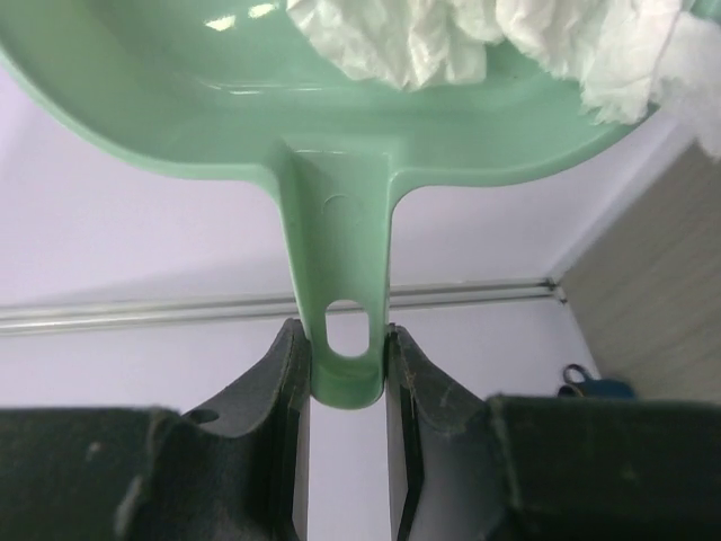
**Question:** Is distance camera to the spot at (204, 333) smaller than 50 inches? Return a boolean.
**Answer:** True

**Question:** From where this photo was taken, how far away is the spot at (124, 358)? A rough figure will do. Use a full sentence.
**Answer:** The spot at (124, 358) sits 24 inches from the camera.

**Question:** The spot at (425, 318): less than 20 inches from camera? Return a boolean.
**Answer:** False

**Question:** Is the spot at (142, 316) more in the foreground than the spot at (282, 154)? Return a boolean.
**Answer:** False

